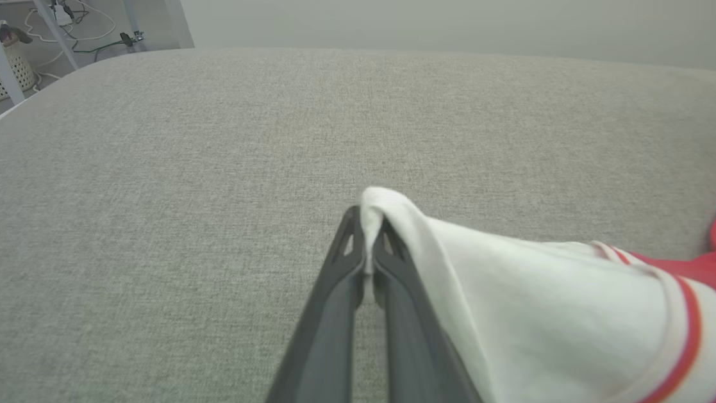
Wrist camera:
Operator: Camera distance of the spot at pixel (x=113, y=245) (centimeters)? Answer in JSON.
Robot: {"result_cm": 15.8}
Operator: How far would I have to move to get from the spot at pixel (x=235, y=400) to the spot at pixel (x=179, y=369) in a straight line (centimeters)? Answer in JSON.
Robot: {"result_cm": 2.7}
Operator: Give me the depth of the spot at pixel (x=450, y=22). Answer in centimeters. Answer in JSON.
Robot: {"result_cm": 52.9}
